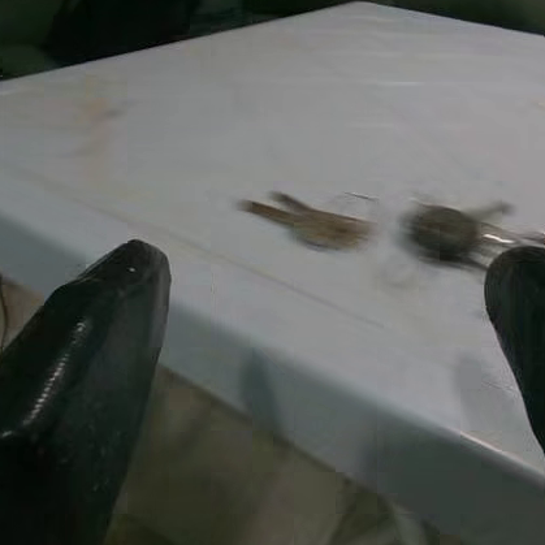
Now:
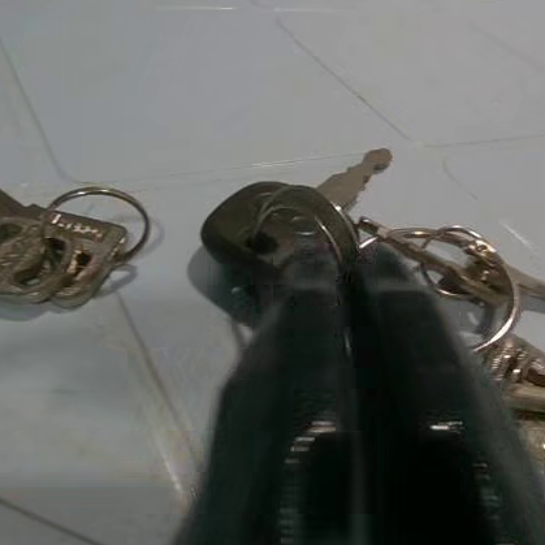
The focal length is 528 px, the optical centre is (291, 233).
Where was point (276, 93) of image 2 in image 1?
[438, 173]
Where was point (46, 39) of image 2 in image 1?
[315, 145]
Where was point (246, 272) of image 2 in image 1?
[425, 241]
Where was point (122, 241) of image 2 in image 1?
[369, 223]
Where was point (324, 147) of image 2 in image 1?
[466, 198]
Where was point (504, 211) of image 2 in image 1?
out of view
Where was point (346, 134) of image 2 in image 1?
[479, 194]
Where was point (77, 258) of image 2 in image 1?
[350, 227]
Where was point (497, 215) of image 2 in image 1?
out of view
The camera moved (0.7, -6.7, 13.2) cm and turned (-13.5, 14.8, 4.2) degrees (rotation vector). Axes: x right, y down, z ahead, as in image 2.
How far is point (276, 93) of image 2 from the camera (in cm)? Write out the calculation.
In image 1: (438, 173)
Lens distortion: small
Without the rotation = (438, 173) rotated by (13.5, -14.8, -4.2) degrees = (292, 39)
Parallax in y = 39 - 93 = -54 px
Pixels from centre = 39 - 233 = -194 px
Depth = (focal length * move down - pixels from centre * move ahead) / parallax = (528 * (-6.7) - (-194) * 13.2) / (-54) = (-3537.6 - (-2560.8)) / (-54) = -976.8 / (-54) = 18.1 cm
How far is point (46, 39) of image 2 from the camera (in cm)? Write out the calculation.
In image 1: (315, 145)
Lens distortion: small
Without the rotation = (315, 145) rotated by (13.5, -14.8, -4.2) degrees = (161, 8)
Parallax in x = 161 - 46 = 115 px
Pixels from centre = 161 - 291 = -130 px
Depth = (focal length * move right - pixels from centre * move ahead) / parallax = (528 * 0.7 - (-130) * 13.2) / 115 = (369.6 - (-1716)) / 115 = 2085.6 / 115 = 18.1 cm
